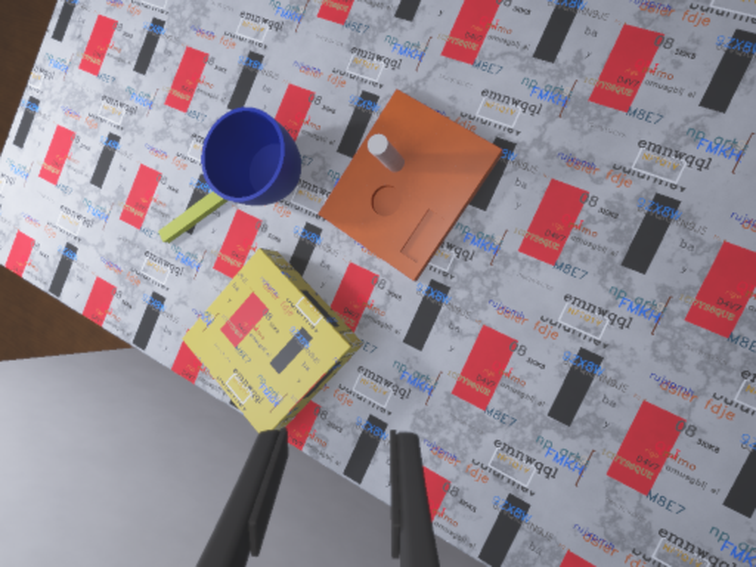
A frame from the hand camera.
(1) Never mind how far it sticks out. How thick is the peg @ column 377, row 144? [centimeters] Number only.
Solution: 2
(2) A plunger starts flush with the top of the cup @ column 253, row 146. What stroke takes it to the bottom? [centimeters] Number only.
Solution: 6
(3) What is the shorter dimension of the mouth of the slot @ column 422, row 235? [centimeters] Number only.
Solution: 2
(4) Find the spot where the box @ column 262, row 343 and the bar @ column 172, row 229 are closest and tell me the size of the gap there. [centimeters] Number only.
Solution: 9
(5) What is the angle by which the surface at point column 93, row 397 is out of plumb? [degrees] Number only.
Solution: 0
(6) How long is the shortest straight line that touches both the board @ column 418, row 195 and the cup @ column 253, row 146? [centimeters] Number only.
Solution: 4
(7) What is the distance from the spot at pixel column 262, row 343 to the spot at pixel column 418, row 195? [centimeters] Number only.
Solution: 22
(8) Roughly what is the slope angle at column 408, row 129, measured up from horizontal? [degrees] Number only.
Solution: 0
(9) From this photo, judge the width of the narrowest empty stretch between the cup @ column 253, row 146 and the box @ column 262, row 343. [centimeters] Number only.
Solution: 4
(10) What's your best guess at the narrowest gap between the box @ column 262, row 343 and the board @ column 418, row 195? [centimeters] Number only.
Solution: 6
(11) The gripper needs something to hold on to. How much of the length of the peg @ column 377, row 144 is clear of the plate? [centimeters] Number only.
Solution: 6
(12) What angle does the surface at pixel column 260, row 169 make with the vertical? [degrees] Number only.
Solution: 90
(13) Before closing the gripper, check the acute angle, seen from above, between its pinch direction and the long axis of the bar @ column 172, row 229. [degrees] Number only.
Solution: 30
